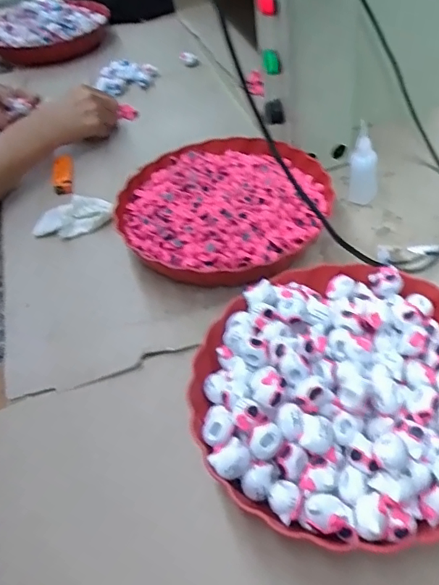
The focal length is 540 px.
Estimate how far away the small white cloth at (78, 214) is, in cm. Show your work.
Endpoints: (37, 237), (101, 199)
True size ≈ 9.3 cm
Size in the image = √((101 − 37)² + (237 − 199)²) = 74 px
Depth = focal length × true size ÷ size in the image = 540 × 9.3 ÷ 74 = 67.9 cm
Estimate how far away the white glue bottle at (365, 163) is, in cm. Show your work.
Endpoints: (365, 122), (362, 206)
True size ≈ 10.0 cm
Size in the image = √((365 − 362)² + (206 − 122)²) = 84 px
Depth = focal length × true size ÷ size in the image = 540 × 10.0 ÷ 84 = 64.3 cm
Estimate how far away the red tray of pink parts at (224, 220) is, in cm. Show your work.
Endpoints: (115, 211), (331, 211)
True size ≈ 25.0 cm
Size in the image = 331 − 115 = 216 px
Depth = focal length × true size ÷ size in the image = 540 × 25.0 ÷ 216 = 62.5 cm
